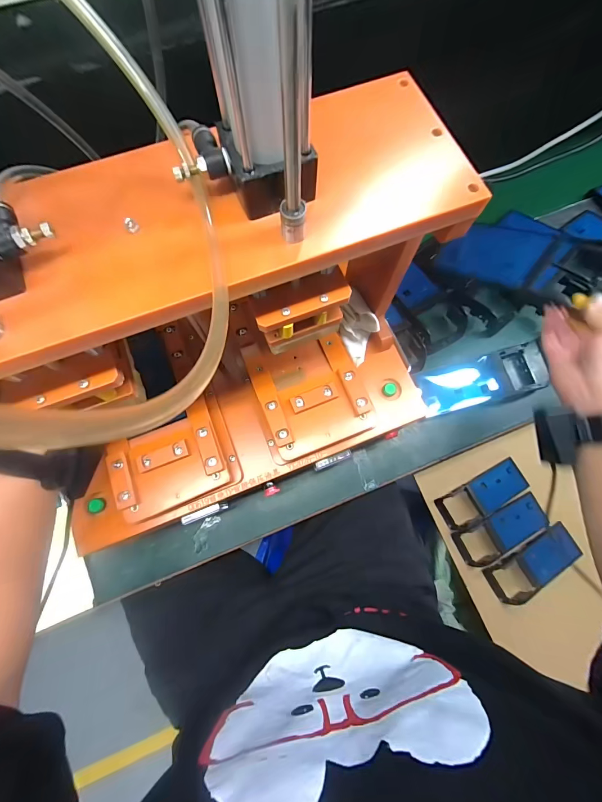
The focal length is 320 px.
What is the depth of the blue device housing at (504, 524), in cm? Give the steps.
Edges: (454, 544), (546, 518)
Actual size ≈ 21.0 cm
Size in pixels = √((546 - 454)² + (544 - 518)²) = 96 px
Distance = focal length × actual size / size in pixels = 320 × 21.0 / 96 = 70.0 cm
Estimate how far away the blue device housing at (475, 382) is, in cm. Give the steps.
Edges: (423, 400), (545, 363)
Actual size ≈ 20.7 cm
Size in pixels = √((545 - 423)² + (400 - 363)²) = 127 px
Distance = focal length × actual size / size in pixels = 320 × 20.7 / 127 = 52.2 cm
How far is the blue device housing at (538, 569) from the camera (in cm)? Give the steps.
Edges: (494, 593), (573, 539)
Actual size ≈ 20.7 cm
Size in pixels = √((573 - 494)² + (593 - 539)²) = 96 px
Distance = focal length × actual size / size in pixels = 320 × 20.7 / 96 = 69.0 cm
